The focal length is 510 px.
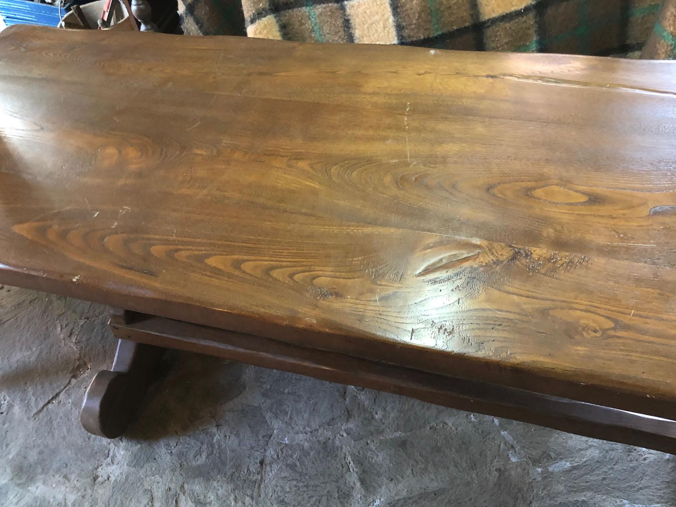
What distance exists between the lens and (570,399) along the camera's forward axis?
0.56 meters

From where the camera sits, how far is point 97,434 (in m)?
1.04

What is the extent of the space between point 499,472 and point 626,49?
1138 mm

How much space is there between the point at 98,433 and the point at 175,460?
166 millimetres

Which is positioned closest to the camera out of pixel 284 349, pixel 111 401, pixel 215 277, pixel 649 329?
pixel 649 329

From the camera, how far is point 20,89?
962mm

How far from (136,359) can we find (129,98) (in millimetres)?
543

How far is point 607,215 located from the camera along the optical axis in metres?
0.65

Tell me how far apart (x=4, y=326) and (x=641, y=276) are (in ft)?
4.67

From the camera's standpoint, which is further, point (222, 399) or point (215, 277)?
point (222, 399)

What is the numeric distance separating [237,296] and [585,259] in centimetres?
42

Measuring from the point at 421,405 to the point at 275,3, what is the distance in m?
1.09

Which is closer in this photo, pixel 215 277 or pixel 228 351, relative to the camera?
pixel 215 277

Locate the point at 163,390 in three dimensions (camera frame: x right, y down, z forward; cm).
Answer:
(-40, 31, 116)

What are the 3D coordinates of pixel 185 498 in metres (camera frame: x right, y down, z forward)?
(-0.30, 0.49, 1.01)

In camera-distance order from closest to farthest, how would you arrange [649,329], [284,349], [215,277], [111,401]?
[649,329]
[215,277]
[284,349]
[111,401]

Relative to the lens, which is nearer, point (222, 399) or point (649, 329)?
point (649, 329)

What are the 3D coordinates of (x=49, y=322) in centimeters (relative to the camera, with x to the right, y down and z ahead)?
(-75, 18, 131)

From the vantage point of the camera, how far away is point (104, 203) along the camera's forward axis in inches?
29.1

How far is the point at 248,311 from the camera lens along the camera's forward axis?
60 cm

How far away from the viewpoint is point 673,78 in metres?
0.83

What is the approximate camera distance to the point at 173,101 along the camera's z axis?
91 centimetres

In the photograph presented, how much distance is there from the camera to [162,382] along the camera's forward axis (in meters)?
1.18
